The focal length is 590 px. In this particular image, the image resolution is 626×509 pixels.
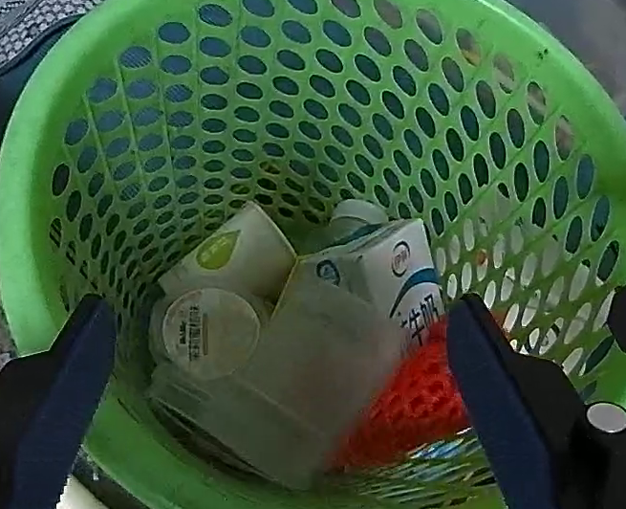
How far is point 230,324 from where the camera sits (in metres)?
0.362

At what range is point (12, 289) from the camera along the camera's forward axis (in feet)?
0.529

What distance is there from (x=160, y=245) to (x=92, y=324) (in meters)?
0.273

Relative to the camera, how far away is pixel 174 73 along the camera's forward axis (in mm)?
268

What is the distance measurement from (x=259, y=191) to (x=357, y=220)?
0.071 metres

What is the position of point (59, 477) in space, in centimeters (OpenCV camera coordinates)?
(-3.8, 3.6, 8.1)

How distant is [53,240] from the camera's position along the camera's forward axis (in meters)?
0.192

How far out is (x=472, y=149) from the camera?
0.325 metres

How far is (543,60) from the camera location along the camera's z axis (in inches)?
10.45

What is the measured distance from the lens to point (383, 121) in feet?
1.142

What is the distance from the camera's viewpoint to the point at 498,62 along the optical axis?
281mm

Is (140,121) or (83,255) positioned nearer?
(83,255)

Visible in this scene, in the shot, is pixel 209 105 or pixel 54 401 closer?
pixel 54 401

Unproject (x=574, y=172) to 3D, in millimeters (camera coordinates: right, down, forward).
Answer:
(130, -36, 270)

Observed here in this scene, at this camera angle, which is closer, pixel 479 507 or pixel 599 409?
pixel 599 409

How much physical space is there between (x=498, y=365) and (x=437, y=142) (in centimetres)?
26.2

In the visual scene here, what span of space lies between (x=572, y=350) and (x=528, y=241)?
79mm
